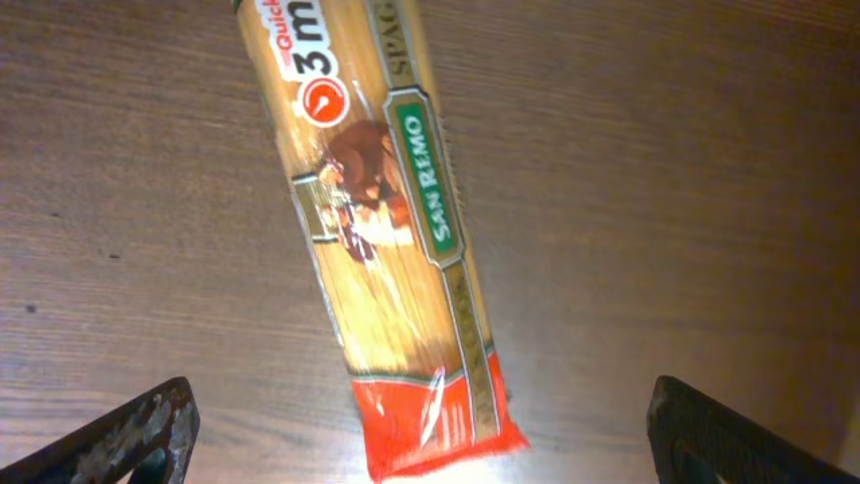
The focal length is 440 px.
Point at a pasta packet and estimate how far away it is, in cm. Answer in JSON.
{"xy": [336, 49], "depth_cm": 17.5}
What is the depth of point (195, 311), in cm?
22.3
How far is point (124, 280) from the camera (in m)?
0.216
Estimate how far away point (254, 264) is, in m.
0.225
